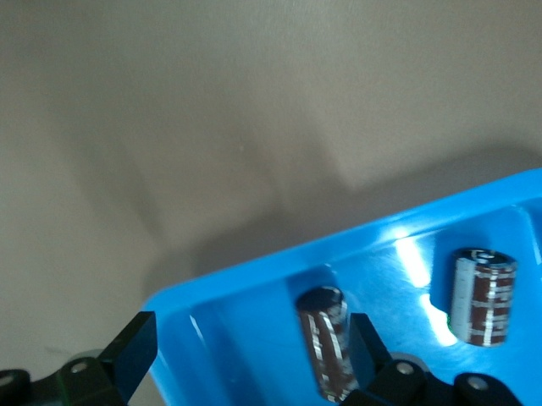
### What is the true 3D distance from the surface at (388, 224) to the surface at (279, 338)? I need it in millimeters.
110 mm or so.

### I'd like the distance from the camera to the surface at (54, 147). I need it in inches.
The depth is 8.2 in.

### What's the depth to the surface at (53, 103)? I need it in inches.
Its depth is about 8.0 in.

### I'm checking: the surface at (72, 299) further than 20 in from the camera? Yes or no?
No.

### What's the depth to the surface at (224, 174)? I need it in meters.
Depth: 0.201 m.

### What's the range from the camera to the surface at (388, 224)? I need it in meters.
It's roughly 0.164 m from the lens.

